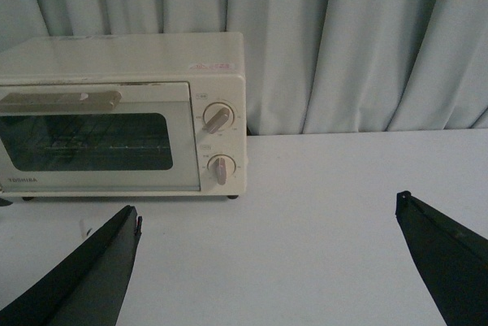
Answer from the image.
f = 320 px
**Could you work out how far sideways the hand has to go to line up with the scratched beige handle at (15, 102)?
[1] right by 24 centimeters
[2] left by 24 centimeters**
2

**How far is the scratched beige handle at (15, 102) from me, looking through this camera?
[1] 23 centimeters
[2] 36 centimeters
[3] 15 centimeters**
2

